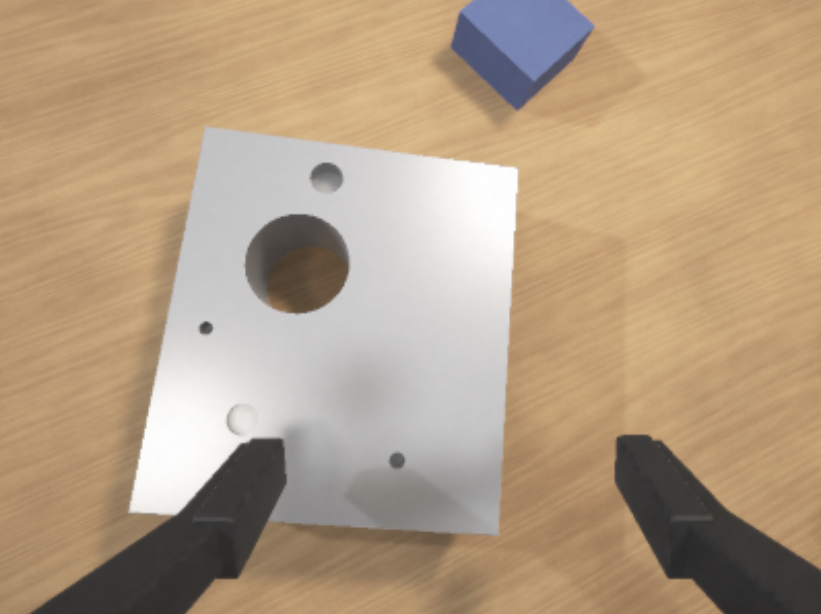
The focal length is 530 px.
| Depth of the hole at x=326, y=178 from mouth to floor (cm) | 0.8 |
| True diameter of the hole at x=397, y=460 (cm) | 0.5 |
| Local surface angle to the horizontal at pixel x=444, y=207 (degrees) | 0 |
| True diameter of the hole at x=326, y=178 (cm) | 1.1 |
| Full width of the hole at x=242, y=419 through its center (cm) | 0.9 |
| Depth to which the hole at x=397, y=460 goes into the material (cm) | 0.8 |
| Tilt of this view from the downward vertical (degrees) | 10 |
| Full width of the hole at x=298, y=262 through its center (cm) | 3.3 |
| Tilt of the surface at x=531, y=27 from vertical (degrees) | 90 |
